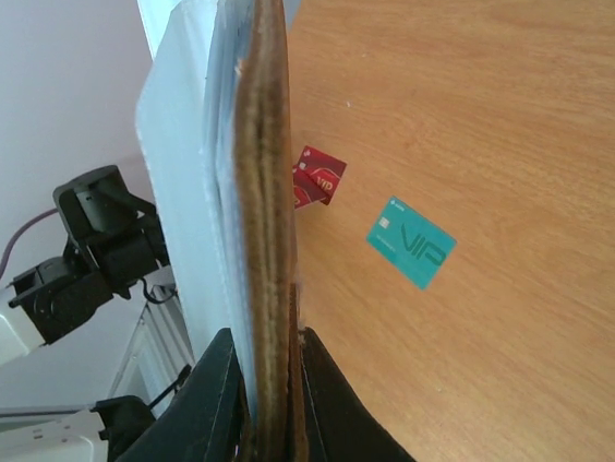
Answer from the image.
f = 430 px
1. Can you estimate how wide the teal card near (414, 244) actually is?
Roughly 2.1 inches
2. distance camera the teal card near (414, 244)
Roughly 15.6 inches
3. How much distance lies between the red card near (305, 189) and the teal card near (414, 244), point to point?
Roughly 6.8 inches
4. The red card near (305, 189) — depth?
Roughly 21.1 inches
